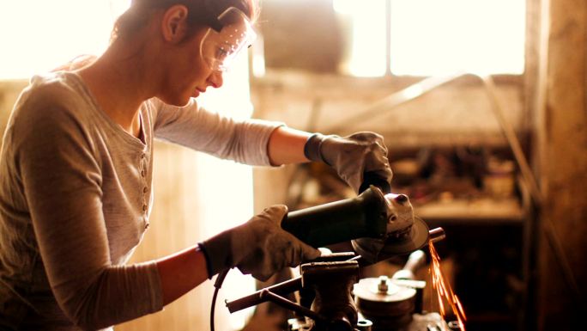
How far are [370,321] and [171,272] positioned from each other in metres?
0.44

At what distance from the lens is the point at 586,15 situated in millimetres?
2859

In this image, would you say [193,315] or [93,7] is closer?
[93,7]

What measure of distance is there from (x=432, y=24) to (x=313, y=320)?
3.16 metres

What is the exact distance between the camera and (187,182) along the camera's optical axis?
204cm

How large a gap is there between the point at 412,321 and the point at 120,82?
790 mm

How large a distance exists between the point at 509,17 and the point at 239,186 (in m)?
2.29

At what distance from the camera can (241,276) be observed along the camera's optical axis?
2758mm

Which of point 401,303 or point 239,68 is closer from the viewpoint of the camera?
point 401,303

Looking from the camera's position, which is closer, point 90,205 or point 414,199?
point 90,205

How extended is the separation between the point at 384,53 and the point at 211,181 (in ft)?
6.37

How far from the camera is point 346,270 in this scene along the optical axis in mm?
884

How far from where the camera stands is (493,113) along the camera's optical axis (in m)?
3.58

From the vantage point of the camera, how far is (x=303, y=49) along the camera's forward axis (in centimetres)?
374

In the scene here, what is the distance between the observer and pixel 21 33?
1.38m

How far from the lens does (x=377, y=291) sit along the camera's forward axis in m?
1.10

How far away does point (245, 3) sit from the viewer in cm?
97

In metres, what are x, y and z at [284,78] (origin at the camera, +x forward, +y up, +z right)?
(3.74, 0.65, -0.07)

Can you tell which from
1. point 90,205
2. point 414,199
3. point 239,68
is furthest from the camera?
point 414,199

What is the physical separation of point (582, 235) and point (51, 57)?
2944mm

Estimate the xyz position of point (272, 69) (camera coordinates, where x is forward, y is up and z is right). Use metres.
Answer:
(3.78, 0.72, -0.16)

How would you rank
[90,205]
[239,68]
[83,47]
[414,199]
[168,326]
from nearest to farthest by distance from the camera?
1. [90,205]
2. [83,47]
3. [168,326]
4. [239,68]
5. [414,199]

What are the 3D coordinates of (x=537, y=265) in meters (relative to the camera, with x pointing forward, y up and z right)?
(3.09, -0.61, 1.50)
